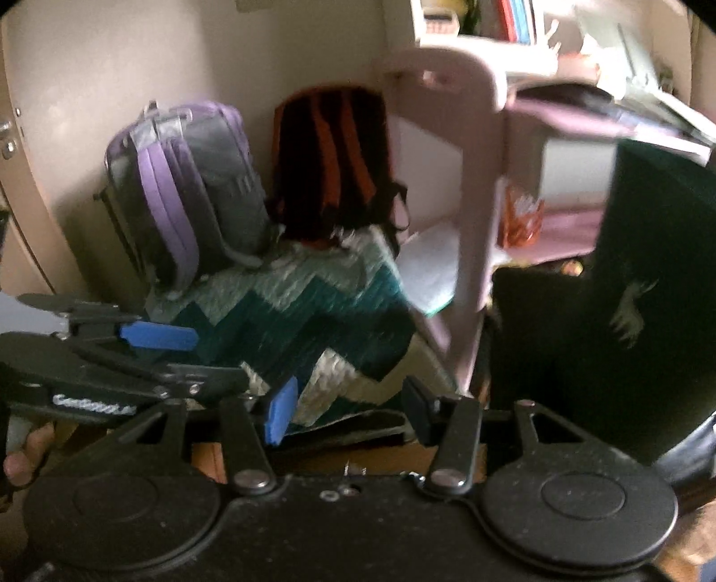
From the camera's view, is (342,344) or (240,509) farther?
(342,344)

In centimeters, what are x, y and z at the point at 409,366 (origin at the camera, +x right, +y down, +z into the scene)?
(9.2, 10.1, 54.1)

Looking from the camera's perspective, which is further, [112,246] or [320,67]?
[112,246]

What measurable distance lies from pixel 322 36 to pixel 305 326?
64.5cm

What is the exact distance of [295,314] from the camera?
619mm

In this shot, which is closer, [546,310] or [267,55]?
[546,310]

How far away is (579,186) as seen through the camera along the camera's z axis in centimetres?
30.0

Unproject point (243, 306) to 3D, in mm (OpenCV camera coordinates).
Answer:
(-226, 2, 659)

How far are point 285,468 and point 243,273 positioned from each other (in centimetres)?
50.0

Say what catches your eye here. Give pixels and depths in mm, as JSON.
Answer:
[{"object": "black-orange backpack", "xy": [336, 161], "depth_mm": 690}, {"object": "green zigzag blanket", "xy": [313, 314], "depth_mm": 611}, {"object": "purple-grey backpack", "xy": [193, 197], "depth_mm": 574}]

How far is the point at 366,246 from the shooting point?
0.749 metres

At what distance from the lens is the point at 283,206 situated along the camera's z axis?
72.5 centimetres

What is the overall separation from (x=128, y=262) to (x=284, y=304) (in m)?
0.541

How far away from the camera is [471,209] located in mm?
412

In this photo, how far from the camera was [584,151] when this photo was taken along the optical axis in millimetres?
268

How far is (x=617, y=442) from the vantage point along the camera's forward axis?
233 millimetres

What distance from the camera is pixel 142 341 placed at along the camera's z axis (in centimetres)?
19.6

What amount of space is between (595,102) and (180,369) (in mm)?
514
